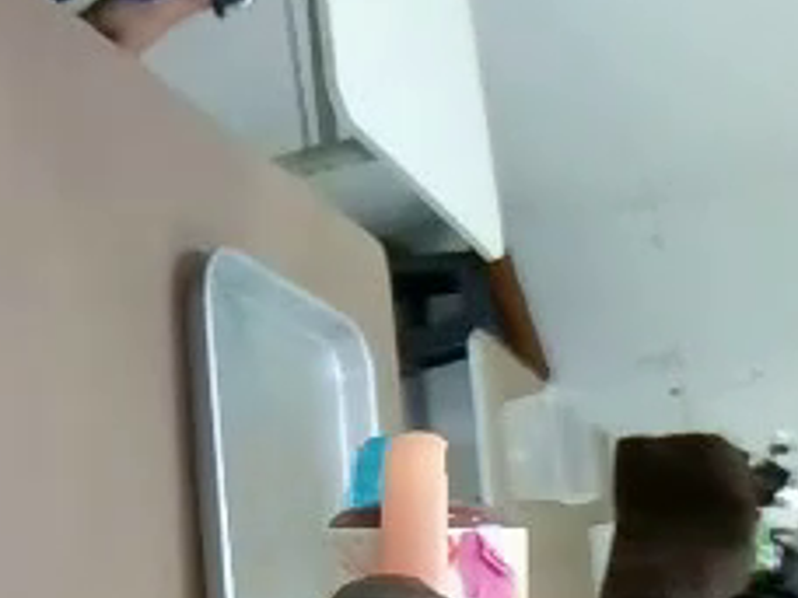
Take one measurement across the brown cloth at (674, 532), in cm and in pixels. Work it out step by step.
Physical size ≈ 10.3 cm
Edge pixels: (618, 526), (754, 542)
Size in the image = sqrt((754 - 618)^2 + (542 - 526)^2) = 137 px
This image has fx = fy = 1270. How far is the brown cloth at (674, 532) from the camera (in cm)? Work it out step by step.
Distance = focal length * physical size / size in the image = 1270 * 10.3 / 137 = 95.5 cm
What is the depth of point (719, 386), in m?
3.43
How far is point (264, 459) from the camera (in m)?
0.93
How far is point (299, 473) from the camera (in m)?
0.99
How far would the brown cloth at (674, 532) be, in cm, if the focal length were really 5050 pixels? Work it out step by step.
Distance = focal length * physical size / size in the image = 5050 * 10.3 / 137 = 379.7 cm
